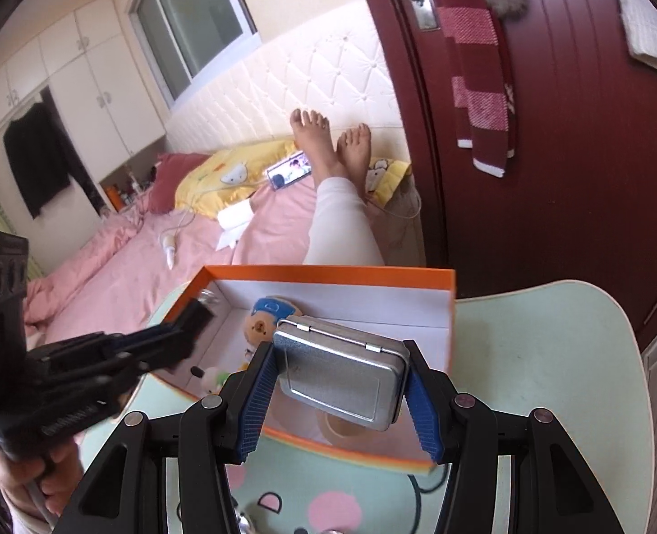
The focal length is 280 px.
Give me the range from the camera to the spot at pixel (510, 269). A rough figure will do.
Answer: It's about 63 centimetres away.
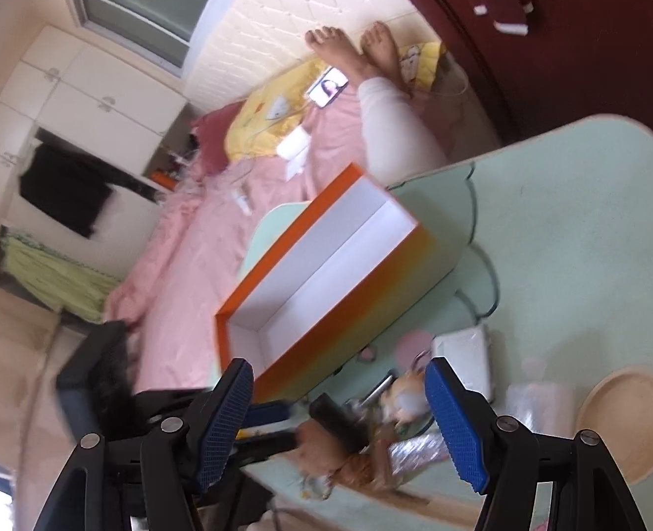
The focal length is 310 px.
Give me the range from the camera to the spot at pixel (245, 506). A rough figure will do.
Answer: It's about 35 centimetres away.
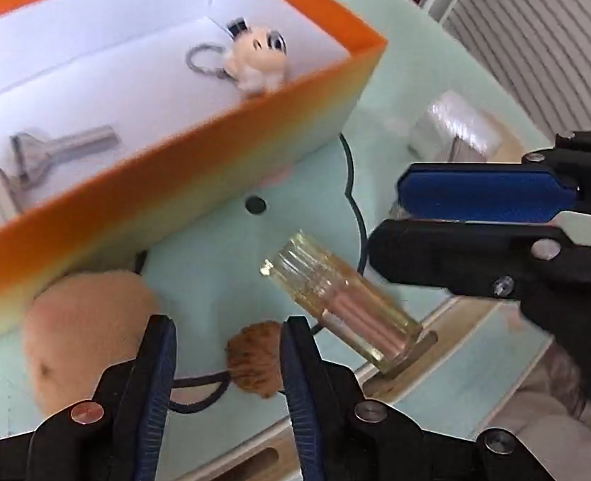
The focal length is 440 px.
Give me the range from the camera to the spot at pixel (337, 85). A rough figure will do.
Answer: It's about 18 centimetres away.
